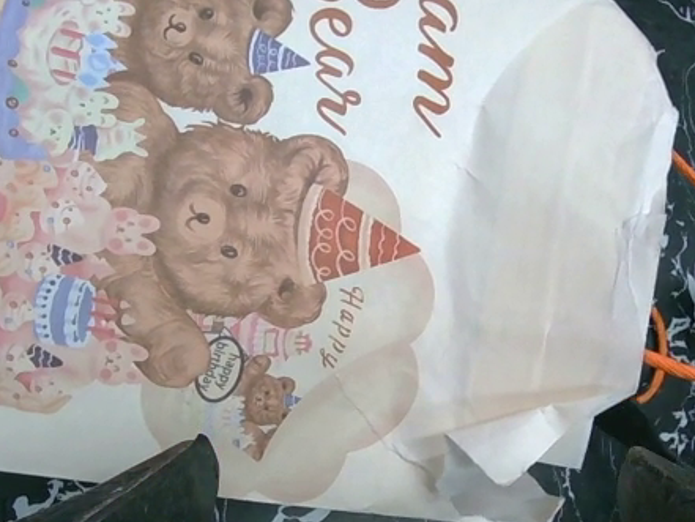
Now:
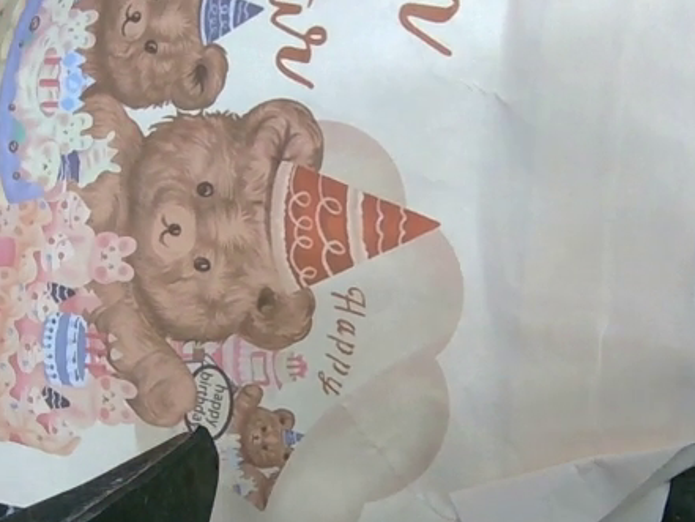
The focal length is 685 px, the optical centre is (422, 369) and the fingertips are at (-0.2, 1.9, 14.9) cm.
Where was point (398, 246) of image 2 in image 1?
[391, 261]
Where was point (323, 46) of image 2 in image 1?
[357, 107]
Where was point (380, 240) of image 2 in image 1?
[380, 255]
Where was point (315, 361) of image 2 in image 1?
[319, 340]
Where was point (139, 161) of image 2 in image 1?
[170, 152]
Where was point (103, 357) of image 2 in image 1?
[111, 321]
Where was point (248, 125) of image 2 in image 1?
[286, 148]
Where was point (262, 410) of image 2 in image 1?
[267, 377]
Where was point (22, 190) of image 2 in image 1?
[21, 148]
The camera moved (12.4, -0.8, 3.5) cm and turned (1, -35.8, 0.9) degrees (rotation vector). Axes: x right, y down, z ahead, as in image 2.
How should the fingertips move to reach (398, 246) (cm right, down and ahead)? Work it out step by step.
Match in image 1: (391, 261)
Lens distortion: small
Without the rotation = (391, 261) rotated by (-1, 35.8, -0.9) degrees = (868, 251)
Parallax in x = 868 − 398 = 470 px
Pixels from centre = 868 − 422 = 446 px
Depth = (focal length × move right − pixels from centre × move ahead) ÷ parallax = (685 × 12.4 − 446 × 3.5) ÷ 470 = (8494 − 1561) ÷ 470 = 6933 ÷ 470 = 14.8 cm
Right of the camera = (x − centre x) × depth ÷ focal length = (398 − 422) × 14.8 ÷ 685 = -0.5 cm
Down from the camera = (y − centre y) × depth ÷ focal length = (246 − 369) × 14.8 ÷ 685 = -2.7 cm
From the fingertips = (right, down, depth) − fingertips = (-0.5, -2.7, 14.8) − (-0.2, 1.9, 14.9) = (-0.3, -4.6, -0.1) cm
Between the fingers? no
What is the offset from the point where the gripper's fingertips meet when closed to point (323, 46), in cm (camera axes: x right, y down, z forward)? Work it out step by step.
Match in image 1: (357, 107)
Lens distortion: small
Without the rotation = (357, 107) rotated by (-1, 35.8, -0.9) degrees = (817, 80)
Parallax in x = 817 − 323 = 494 px
Pixels from centre = 817 − 422 = 395 px
Depth = (focal length × move right − pixels from centre × move ahead) ÷ parallax = (685 × 12.4 − 395 × 3.5) ÷ 494 = (8494 − 1382.5) ÷ 494 = 7111.5 ÷ 494 = 14.4 cm
Right of the camera = (x − centre x) × depth ÷ focal length = (323 − 422) × 14.4 ÷ 685 = -2.1 cm
Down from the camera = (y − centre y) × depth ÷ focal length = (46 − 369) × 14.4 ÷ 685 = -6.8 cm
From the fingertips = (right, down, depth) − fingertips = (-2.1, -6.8, 14.4) − (-0.2, 1.9, 14.9) = (-1.9, -8.7, -0.5) cm
Between the fingers? no
